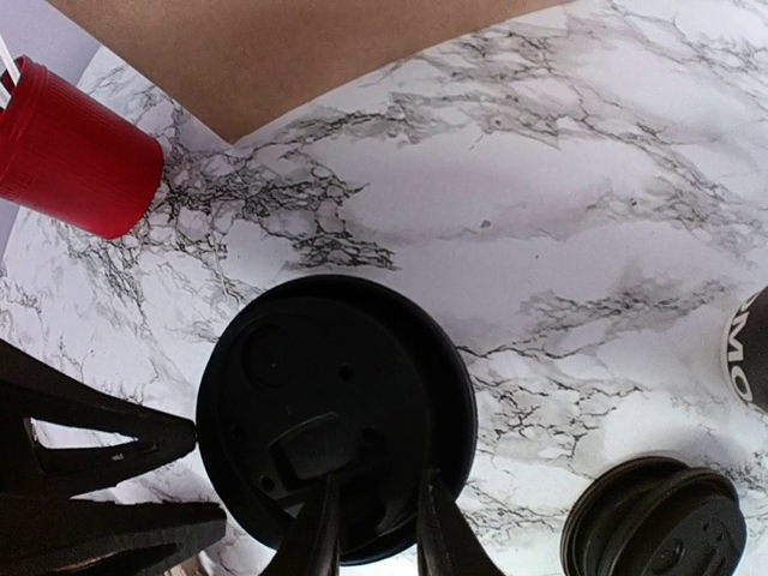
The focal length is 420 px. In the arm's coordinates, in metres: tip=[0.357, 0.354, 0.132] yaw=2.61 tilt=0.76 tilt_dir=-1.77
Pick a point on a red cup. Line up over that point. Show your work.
Red cup: at (78, 165)
Going straight down, the gripper lands at: (382, 490)
Gap right in the image ≈ -0.241 m
Gap up in the image ≈ 0.176 m
Image right, in the arm's axes = (cos(yaw), sin(yaw)) = (cos(2.61), sin(2.61)) = (-0.862, 0.507)
Image up, in the arm's axes = (-sin(yaw), cos(yaw)) = (-0.507, -0.862)
Move = gap right × image right + gap up × image up = -0.241 × (-0.862, 0.507) + 0.176 × (-0.507, -0.862) = (0.119, -0.274) m
Goal = tip + move = (0.357, 0.354) + (0.119, -0.274) = (0.476, 0.080) m
Distance to move = √(0.119² + (-0.274)²) = 0.299 m
Already lined up (within 0.02 m)? 0.299 ≥ 0.02, so no
